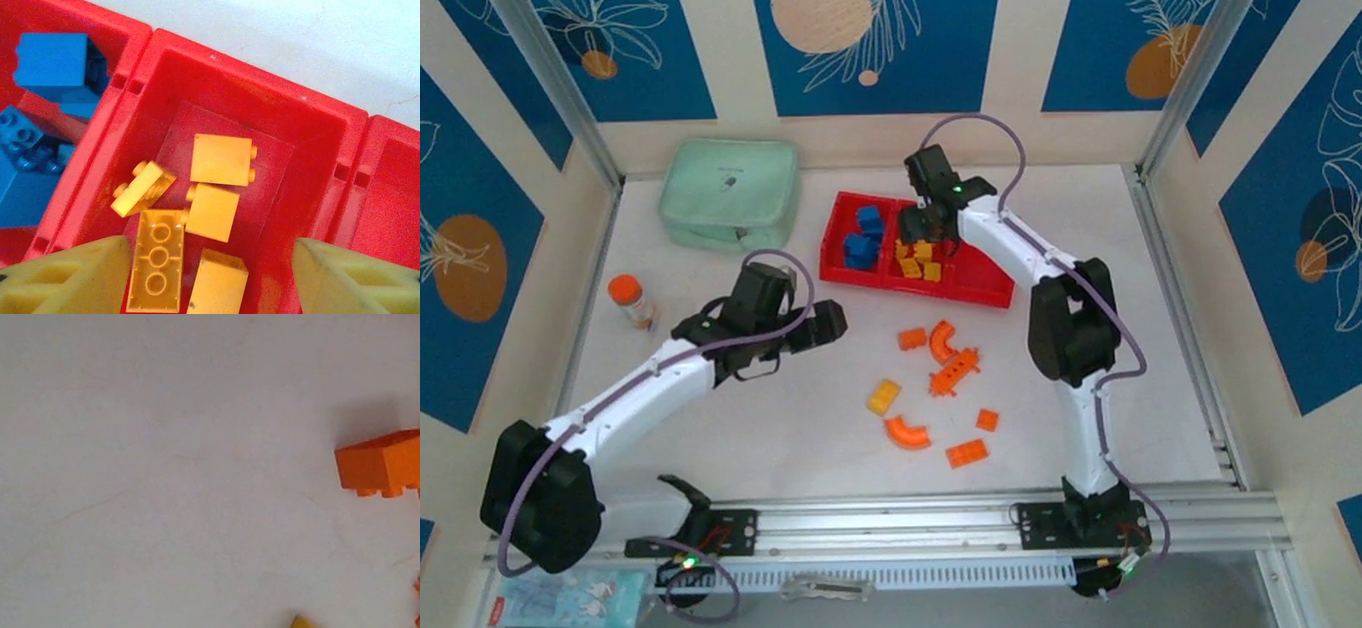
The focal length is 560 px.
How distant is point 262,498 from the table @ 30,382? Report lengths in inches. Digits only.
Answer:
4.3
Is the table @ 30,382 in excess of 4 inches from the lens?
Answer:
Yes
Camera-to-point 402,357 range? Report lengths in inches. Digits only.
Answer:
11.5
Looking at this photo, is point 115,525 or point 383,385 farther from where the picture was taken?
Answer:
point 383,385
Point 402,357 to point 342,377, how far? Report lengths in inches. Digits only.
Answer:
1.7
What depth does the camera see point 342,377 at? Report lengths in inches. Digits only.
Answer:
10.7
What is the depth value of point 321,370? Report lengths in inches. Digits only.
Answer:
10.5
